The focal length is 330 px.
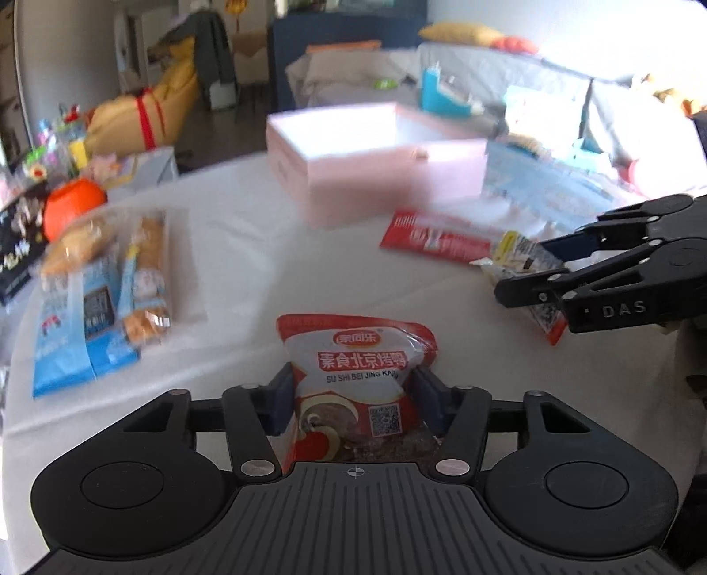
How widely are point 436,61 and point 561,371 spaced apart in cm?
171.4

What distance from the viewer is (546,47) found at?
0.94m

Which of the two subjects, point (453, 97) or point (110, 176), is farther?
point (453, 97)

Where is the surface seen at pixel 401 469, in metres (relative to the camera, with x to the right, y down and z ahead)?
(0.010, 0.036, 0.060)

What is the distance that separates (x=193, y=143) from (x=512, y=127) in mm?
2355

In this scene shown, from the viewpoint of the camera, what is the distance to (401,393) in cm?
12.9

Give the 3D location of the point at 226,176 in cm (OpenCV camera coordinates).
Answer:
(-16.6, -15.2, 39.1)

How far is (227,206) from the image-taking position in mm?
327

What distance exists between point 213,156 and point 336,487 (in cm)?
233.4

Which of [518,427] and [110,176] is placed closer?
[518,427]

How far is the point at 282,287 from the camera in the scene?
233mm

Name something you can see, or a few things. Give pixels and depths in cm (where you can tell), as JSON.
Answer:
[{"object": "QR code", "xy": [385, 420], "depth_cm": 12.3}, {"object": "orange round container", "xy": [73, 208]}, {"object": "white tablecloth", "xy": [248, 266], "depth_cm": 25.2}]

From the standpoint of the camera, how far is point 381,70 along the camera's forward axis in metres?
1.45

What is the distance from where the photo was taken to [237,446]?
0.221 ft

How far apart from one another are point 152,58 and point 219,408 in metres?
6.16

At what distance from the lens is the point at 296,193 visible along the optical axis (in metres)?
0.30

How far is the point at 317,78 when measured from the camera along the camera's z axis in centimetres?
139.9

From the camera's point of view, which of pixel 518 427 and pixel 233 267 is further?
pixel 233 267
